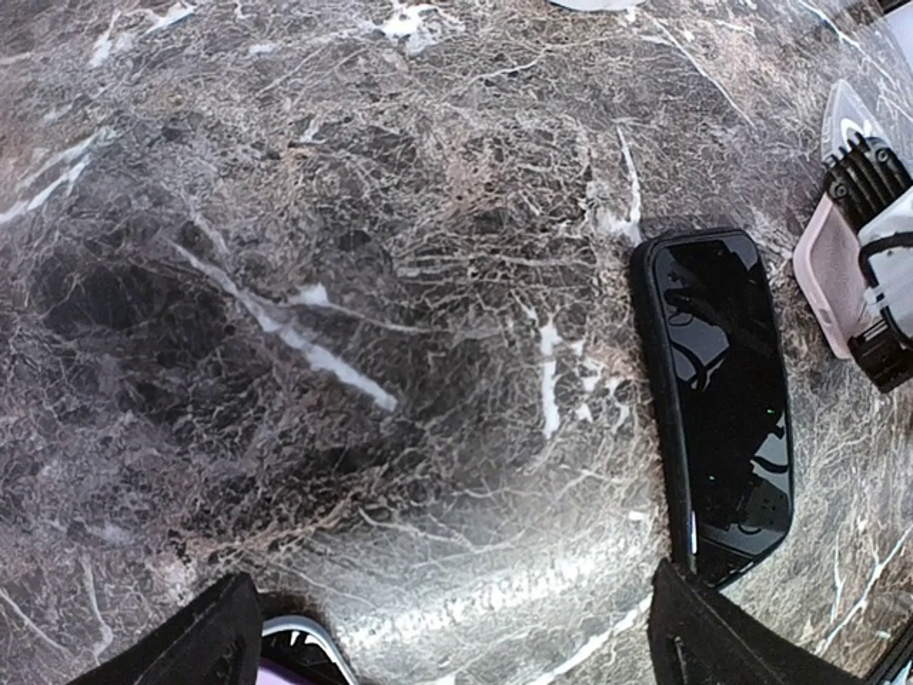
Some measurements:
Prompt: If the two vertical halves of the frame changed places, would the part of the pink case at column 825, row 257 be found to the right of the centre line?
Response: no

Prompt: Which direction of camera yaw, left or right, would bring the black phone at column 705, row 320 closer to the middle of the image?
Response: right

